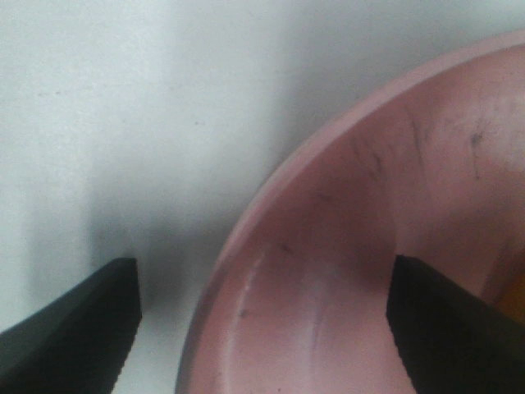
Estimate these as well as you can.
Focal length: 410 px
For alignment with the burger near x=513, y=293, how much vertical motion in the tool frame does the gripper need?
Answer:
Down 0.6 centimetres
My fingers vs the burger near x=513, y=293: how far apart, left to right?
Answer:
Right 7.7 centimetres
